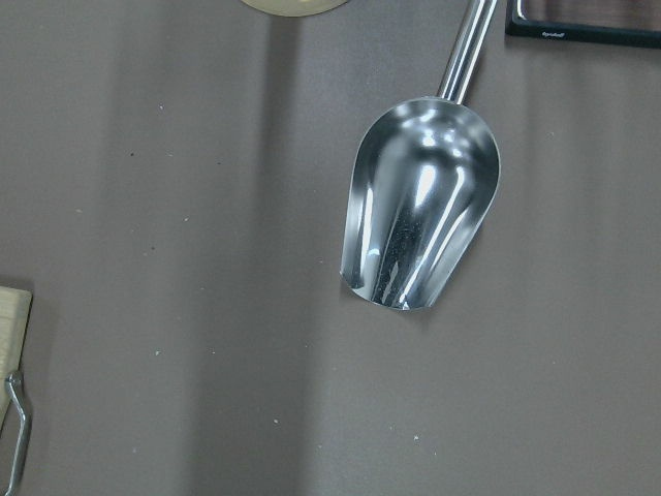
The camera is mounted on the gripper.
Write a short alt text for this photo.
A shiny metal scoop lies on a plain grey-brown surface, with parts of other objects visible at the edges.
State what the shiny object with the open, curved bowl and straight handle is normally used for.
It is normally used for scooping up and transferring loose material such as ice, flour or grain.
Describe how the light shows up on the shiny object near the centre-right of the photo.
Bright white highlights reflect off its curved, polished surface.
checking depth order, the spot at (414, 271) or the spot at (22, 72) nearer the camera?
The spot at (414, 271) is closer.
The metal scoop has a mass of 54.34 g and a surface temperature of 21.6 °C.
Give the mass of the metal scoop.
54.34 g
